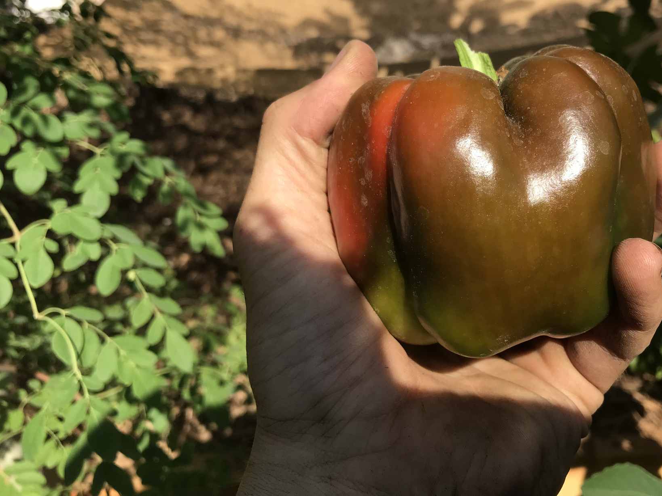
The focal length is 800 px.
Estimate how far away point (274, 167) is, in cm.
27.2
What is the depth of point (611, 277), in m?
0.234
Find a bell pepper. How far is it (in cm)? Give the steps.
Position in the image: (491, 197)
Edges: (342, 262), (646, 124)
Apparent span = √((646 - 342)² + (262 - 124)²) = 334 px
Real span ≈ 9.5 cm
Distance from the camera = focal length · real span / apparent span = 800 · 9.5 / 334 = 22.8 cm
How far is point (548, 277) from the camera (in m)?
0.223
